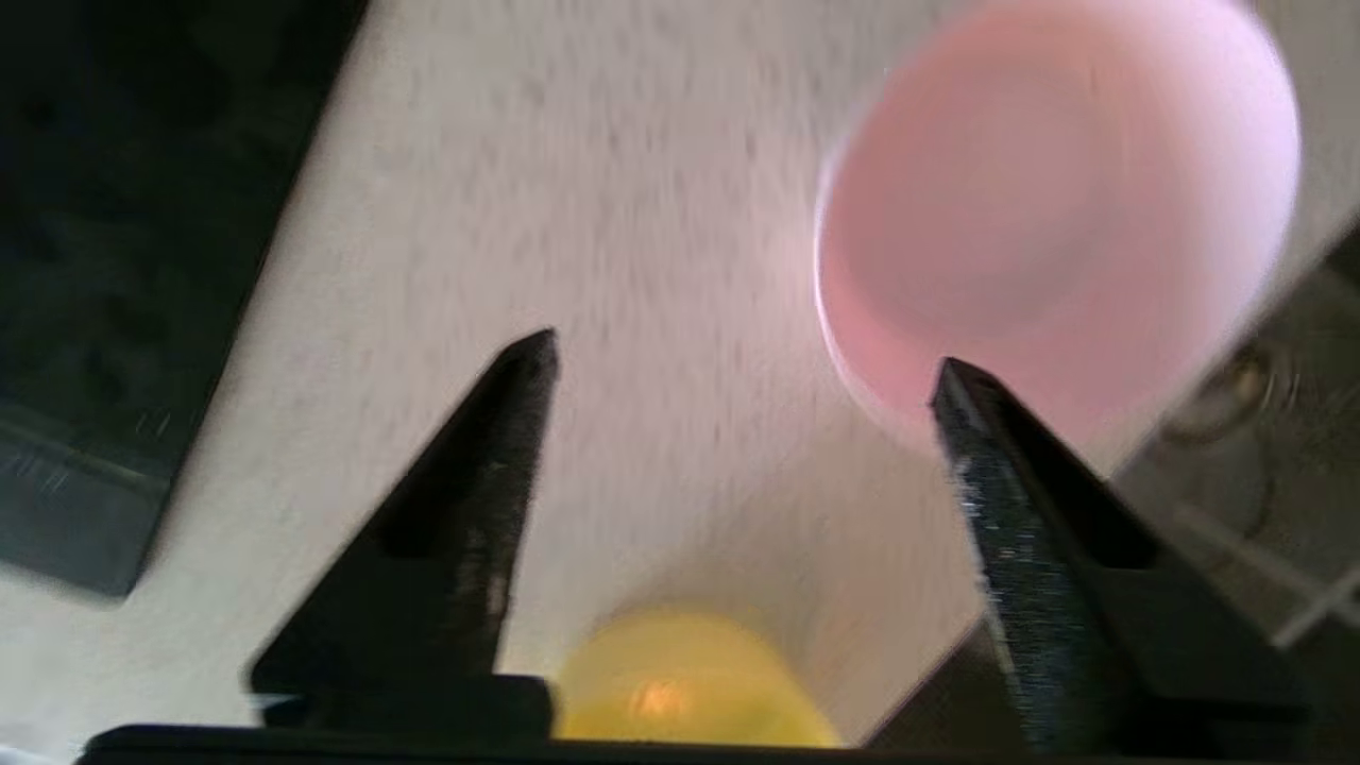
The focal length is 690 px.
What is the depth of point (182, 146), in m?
0.184
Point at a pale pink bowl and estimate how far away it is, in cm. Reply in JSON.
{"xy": [1059, 182], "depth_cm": 21.7}
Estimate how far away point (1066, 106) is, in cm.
20.9
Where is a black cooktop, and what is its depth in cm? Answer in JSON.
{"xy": [163, 91], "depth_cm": 17.9}
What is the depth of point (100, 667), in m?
0.238
